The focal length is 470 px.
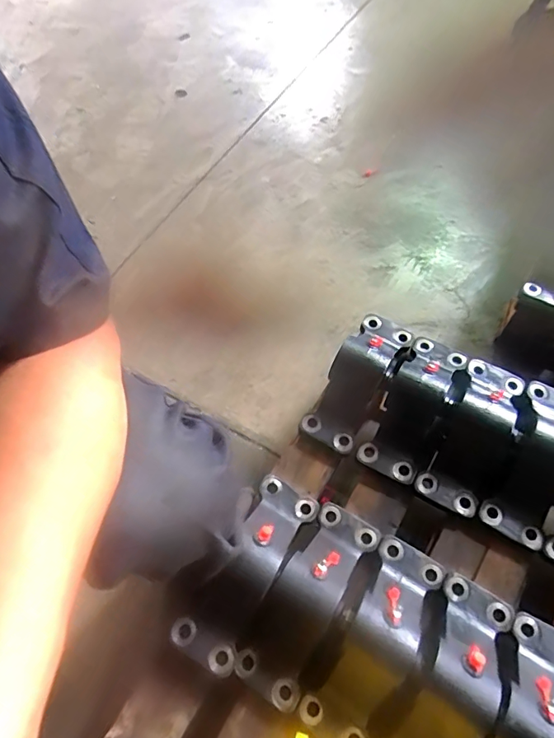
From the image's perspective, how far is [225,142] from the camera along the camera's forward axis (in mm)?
1174

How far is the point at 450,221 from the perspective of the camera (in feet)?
3.436

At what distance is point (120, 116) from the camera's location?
4.055 ft

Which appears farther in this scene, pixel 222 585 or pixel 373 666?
pixel 222 585

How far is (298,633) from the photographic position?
53.1 cm

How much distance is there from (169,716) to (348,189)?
1048mm

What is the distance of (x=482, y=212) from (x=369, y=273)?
0.885ft

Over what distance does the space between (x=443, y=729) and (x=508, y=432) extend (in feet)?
1.085

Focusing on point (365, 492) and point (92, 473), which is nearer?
point (92, 473)

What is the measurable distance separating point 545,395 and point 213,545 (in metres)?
0.549

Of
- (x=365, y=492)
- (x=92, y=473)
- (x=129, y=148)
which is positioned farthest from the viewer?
(x=129, y=148)

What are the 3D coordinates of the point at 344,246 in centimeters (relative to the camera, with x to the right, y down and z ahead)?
(14.6, -26.6, 101.1)

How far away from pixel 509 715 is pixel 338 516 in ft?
0.835

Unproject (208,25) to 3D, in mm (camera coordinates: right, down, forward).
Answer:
(-208, -1050, 1422)

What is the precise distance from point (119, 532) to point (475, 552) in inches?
19.30

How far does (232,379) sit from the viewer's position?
0.851 m

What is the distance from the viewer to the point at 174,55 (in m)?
1.410

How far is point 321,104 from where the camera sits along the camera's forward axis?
120.8 centimetres

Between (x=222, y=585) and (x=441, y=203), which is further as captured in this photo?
(x=441, y=203)

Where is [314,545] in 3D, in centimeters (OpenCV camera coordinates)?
(4.5, 21.1, 55.6)

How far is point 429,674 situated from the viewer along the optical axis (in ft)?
1.553

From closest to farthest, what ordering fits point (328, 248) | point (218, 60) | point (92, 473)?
1. point (92, 473)
2. point (328, 248)
3. point (218, 60)

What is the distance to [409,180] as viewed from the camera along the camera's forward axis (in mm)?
998
